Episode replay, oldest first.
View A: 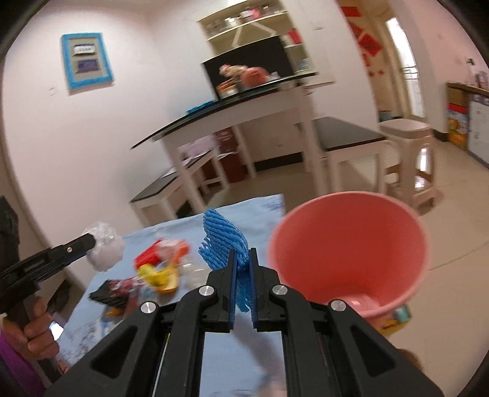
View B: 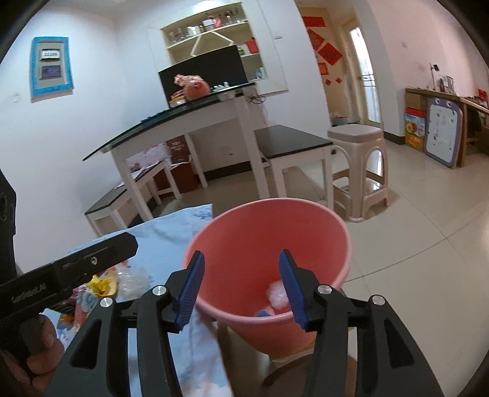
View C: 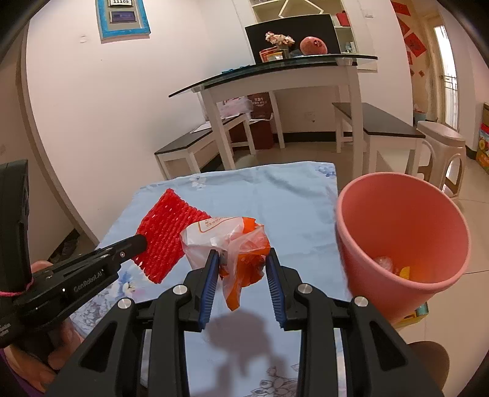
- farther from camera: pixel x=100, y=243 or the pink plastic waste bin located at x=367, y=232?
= pixel x=100, y=243
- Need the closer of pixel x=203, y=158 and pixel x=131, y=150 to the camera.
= pixel x=131, y=150
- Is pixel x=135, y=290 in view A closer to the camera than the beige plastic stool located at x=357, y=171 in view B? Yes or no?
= Yes.
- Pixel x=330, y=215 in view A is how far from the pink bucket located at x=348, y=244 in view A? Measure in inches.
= 2.7
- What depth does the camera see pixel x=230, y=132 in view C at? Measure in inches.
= 73.0
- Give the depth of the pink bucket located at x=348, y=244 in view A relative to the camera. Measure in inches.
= 11.8
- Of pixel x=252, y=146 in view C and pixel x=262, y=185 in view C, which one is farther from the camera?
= pixel x=252, y=146 in view C
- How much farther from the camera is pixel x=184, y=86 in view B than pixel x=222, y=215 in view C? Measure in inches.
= 37.0
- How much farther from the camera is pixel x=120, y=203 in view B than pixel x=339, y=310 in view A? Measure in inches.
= 36.6
